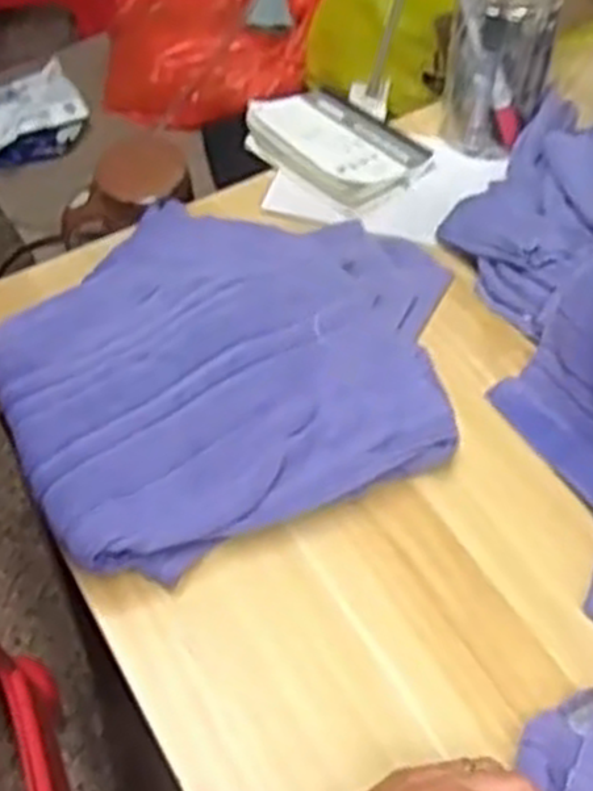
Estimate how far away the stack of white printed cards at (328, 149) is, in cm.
89.8
